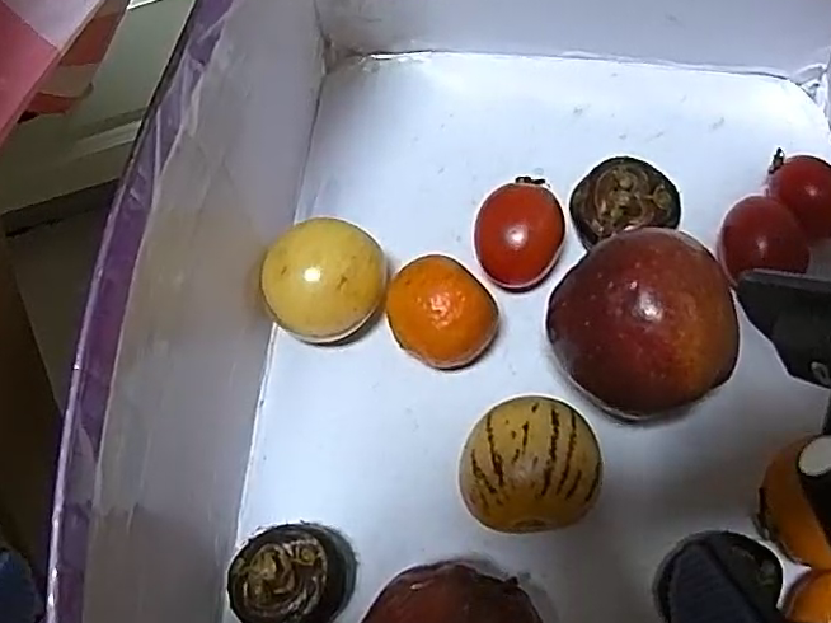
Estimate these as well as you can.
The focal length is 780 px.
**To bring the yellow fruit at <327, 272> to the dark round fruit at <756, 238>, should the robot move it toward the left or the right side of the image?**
right

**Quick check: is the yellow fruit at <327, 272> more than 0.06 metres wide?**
no

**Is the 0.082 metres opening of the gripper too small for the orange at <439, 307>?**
no

